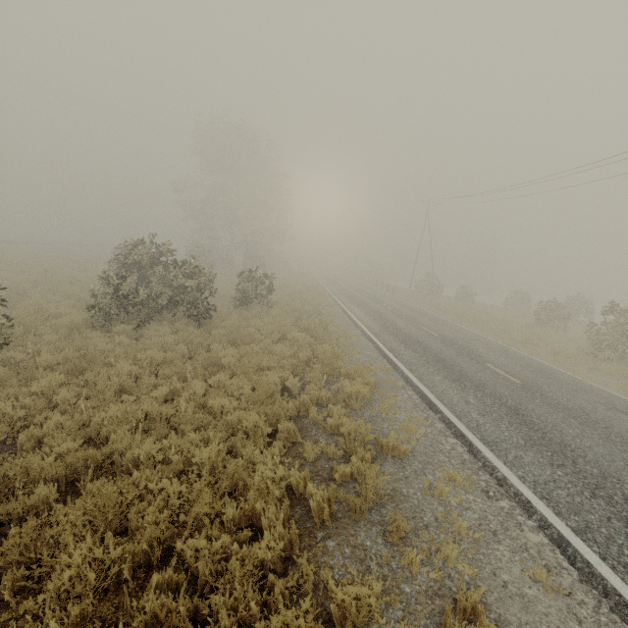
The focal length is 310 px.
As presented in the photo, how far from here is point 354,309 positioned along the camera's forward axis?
2155cm

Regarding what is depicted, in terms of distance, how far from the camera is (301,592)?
354 centimetres

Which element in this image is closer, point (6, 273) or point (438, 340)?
point (438, 340)

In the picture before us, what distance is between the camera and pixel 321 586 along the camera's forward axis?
363cm

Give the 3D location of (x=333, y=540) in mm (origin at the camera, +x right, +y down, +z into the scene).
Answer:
(255, 3016, 4188)

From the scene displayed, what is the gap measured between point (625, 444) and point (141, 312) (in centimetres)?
1552

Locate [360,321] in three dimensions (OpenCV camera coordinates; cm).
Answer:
(266, 42, 1791)

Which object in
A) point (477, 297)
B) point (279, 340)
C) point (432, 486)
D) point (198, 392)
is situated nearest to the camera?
point (432, 486)

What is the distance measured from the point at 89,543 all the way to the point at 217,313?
38.3 ft

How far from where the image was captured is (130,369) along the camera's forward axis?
809 centimetres

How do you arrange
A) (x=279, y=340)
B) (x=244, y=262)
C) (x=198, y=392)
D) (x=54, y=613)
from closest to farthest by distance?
(x=54, y=613) < (x=198, y=392) < (x=279, y=340) < (x=244, y=262)

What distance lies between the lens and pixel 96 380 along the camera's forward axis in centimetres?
744

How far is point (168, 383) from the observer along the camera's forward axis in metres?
7.57

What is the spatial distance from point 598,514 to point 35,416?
9.61 m

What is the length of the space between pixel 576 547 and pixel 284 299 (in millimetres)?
18750

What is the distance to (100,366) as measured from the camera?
792cm

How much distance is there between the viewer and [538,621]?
346cm

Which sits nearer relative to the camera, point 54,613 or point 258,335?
point 54,613

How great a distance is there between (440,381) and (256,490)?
7027 millimetres

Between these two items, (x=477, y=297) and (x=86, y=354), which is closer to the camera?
(x=86, y=354)

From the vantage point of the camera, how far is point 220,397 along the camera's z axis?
6.91 metres
